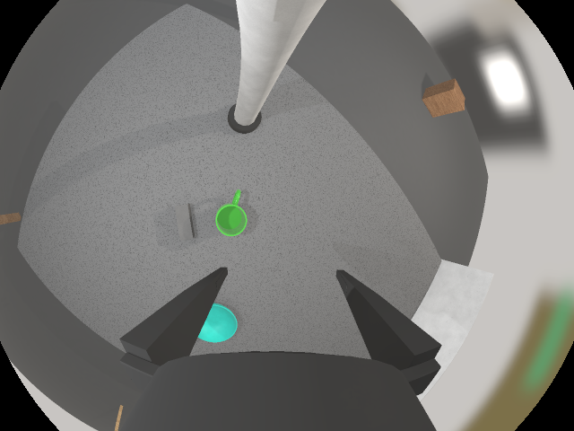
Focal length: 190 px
Q1. Please report the distance between the lens and the bowl located at (x=219, y=324). Answer in centimetres. Roughly is fine.
A1. 49 cm

Q2. Pixel (x=309, y=71): more than 300 cm from the lens or not? Answer yes or no.
A2. no

Q3. camera to pixel (x=375, y=92) distance pls
Answer in centimetres. Roughly is fine.
A3. 146 cm

Q4. Say whether pixel (x=236, y=23) sits closer to the lens than the mug located at (x=231, y=217) does. Answer yes or no.
A4. no

Q5. What's the depth of pixel (x=124, y=191) in this frame? Answer in centimetres. Roughly is fine.
A5. 38 cm

Q6. Estimate the camera's range to pixel (x=115, y=171). Answer in centimetres. Roughly is fine.
A6. 36 cm

Q7. Camera distance of pixel (x=290, y=65)? Answer in centimetres. Roughly is fine.
A7. 117 cm

